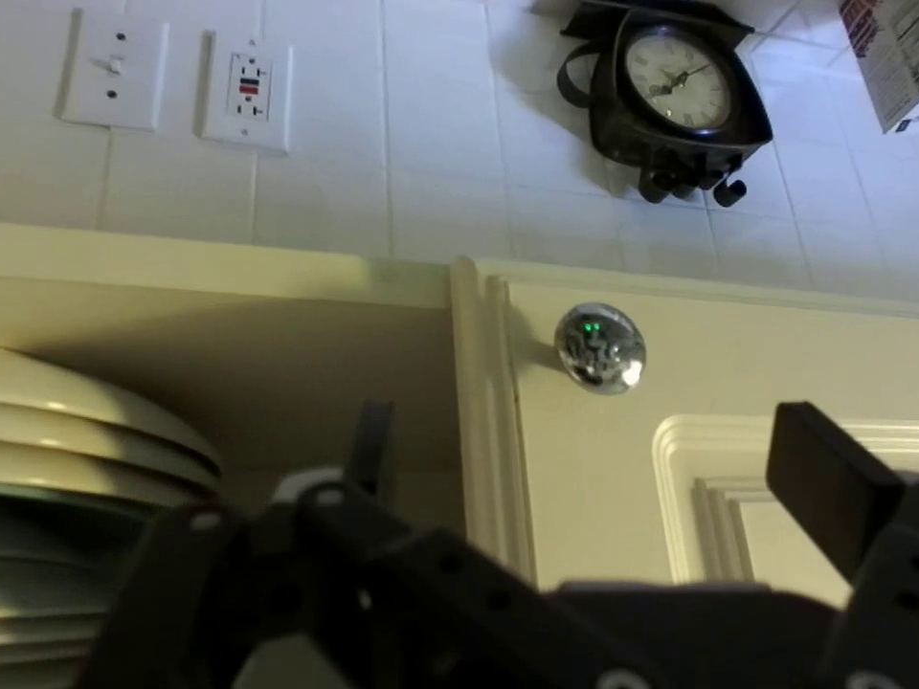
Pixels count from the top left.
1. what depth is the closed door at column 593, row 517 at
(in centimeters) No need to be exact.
21
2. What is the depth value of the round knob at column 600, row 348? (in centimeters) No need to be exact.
22
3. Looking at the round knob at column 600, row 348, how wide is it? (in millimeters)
29
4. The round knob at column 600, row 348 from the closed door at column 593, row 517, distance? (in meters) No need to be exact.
0.05
